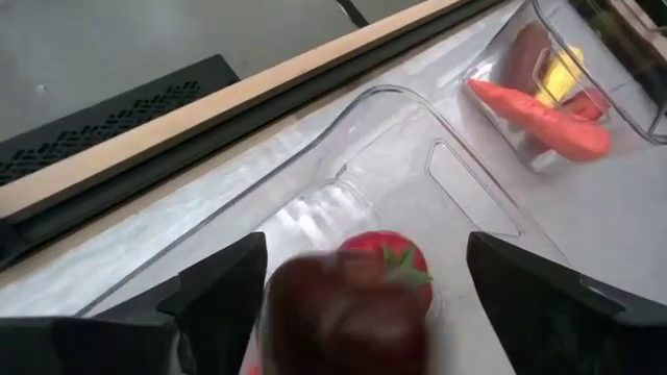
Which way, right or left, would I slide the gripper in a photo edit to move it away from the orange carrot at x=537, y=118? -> Left
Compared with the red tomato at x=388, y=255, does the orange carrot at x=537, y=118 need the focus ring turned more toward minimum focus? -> No
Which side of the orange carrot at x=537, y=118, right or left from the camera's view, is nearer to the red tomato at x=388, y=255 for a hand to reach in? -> Left
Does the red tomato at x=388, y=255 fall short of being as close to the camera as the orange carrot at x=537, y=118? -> No
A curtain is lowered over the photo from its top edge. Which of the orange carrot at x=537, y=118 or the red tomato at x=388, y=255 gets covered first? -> The orange carrot
